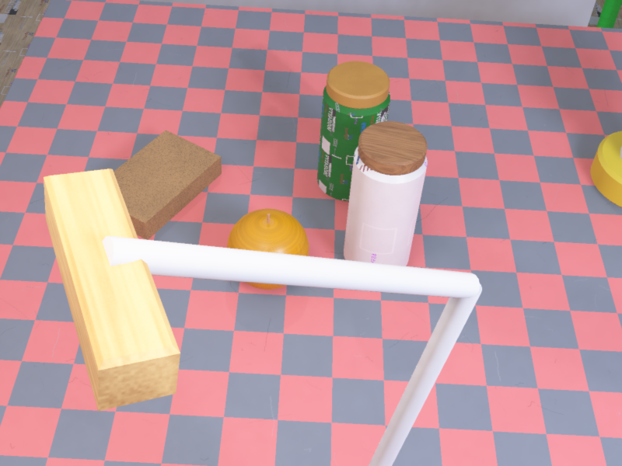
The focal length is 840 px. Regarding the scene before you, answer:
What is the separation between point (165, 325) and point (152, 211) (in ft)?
1.88

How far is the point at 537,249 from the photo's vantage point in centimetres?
84.9

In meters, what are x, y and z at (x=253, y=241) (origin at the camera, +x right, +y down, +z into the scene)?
(-0.051, 0.008, 0.749)

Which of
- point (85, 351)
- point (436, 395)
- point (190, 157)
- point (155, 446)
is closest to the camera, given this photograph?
point (85, 351)

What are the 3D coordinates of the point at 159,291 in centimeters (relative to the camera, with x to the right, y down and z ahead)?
(-14.2, 5.5, 78.7)

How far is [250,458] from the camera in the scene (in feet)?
2.21

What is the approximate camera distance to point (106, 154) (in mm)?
917

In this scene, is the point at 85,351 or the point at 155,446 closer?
the point at 85,351

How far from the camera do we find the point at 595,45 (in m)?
1.11

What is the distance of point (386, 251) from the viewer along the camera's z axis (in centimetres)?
77.6

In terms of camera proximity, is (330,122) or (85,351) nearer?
(85,351)

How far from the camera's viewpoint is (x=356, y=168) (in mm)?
731

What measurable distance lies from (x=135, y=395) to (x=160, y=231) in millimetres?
587

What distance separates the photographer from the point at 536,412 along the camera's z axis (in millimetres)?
715

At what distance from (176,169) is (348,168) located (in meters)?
0.18

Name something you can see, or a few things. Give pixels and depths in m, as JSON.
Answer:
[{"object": "box", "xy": [164, 180], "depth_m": 0.855}, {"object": "jar", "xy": [345, 119], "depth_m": 0.801}]

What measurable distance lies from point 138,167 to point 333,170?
7.92 inches

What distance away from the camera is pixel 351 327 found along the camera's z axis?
769mm
